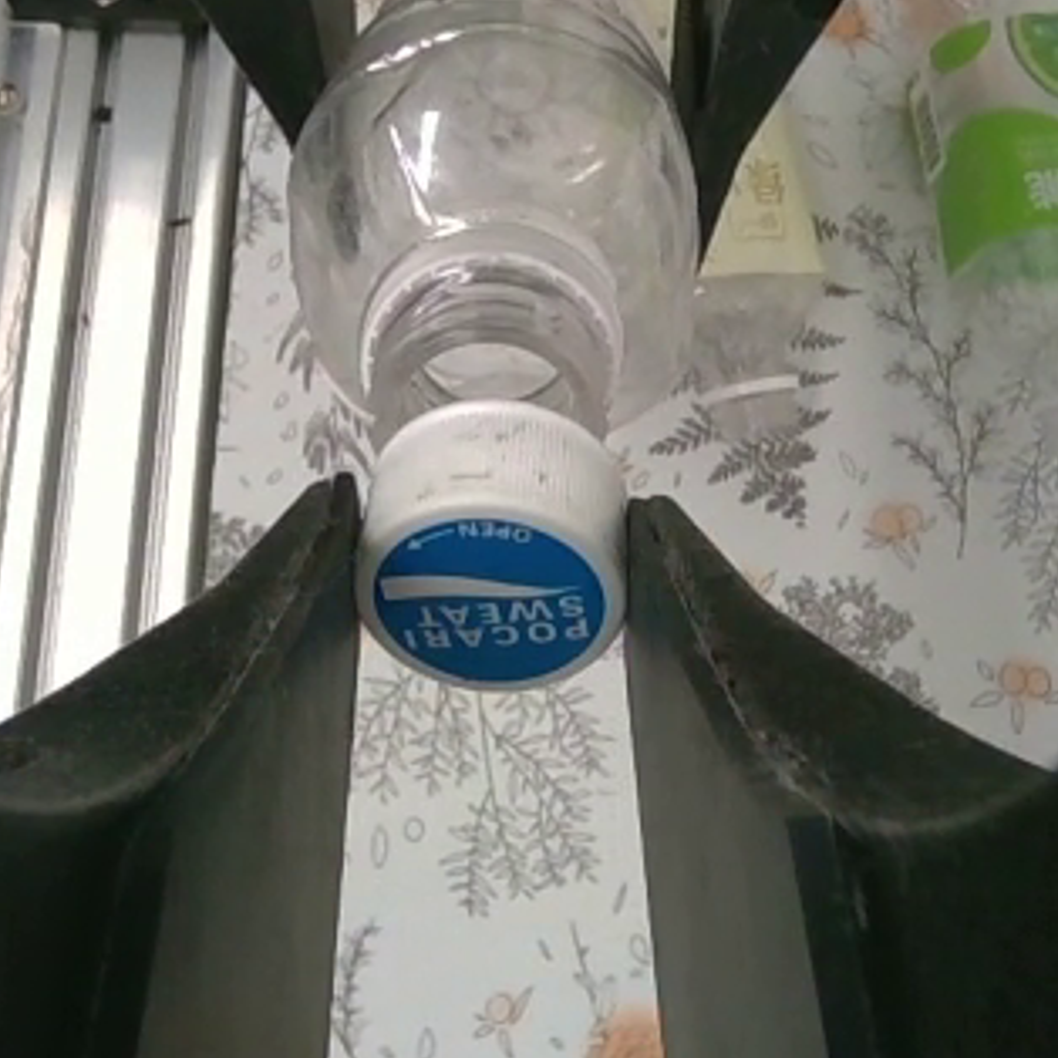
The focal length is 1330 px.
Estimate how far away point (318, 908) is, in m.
0.112
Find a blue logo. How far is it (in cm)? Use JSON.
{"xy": [493, 601], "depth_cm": 13.5}
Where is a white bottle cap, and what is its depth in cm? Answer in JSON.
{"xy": [493, 523], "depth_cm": 13.0}
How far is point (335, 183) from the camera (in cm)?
16.2
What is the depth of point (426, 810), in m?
0.396
